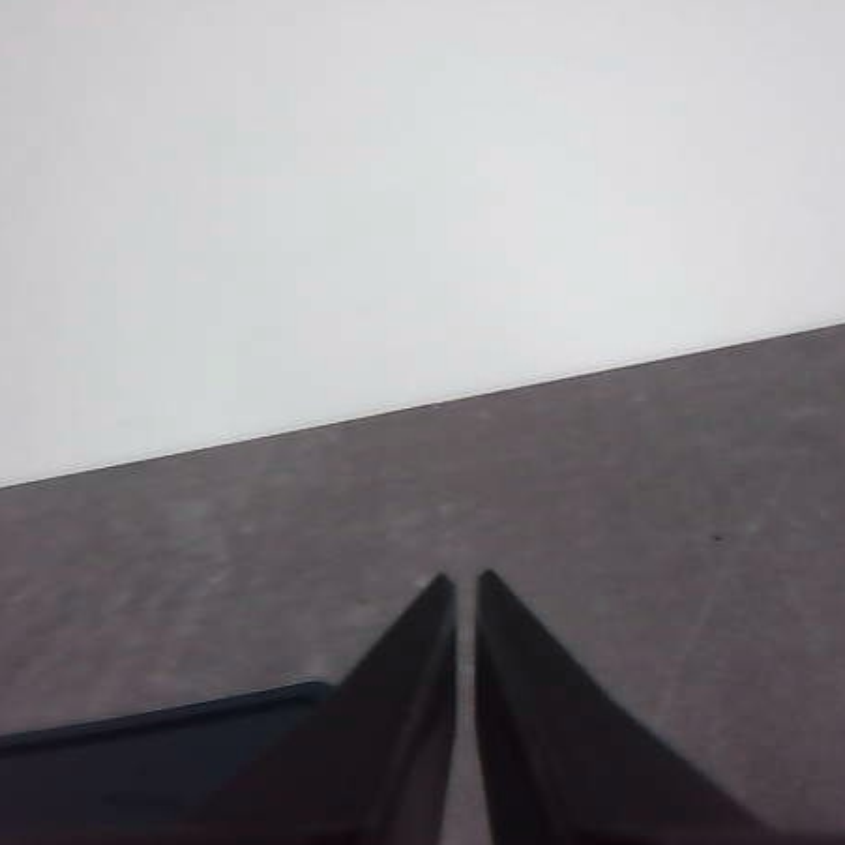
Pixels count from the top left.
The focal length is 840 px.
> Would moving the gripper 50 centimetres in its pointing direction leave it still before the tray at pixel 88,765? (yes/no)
no
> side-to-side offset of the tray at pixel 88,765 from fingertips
That's 19.3 centimetres to the left.
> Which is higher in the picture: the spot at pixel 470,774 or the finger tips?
The finger tips are higher in the picture.
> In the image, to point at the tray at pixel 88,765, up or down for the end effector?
Down.
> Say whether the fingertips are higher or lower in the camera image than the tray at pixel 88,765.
The fingertips are higher in the camera image.
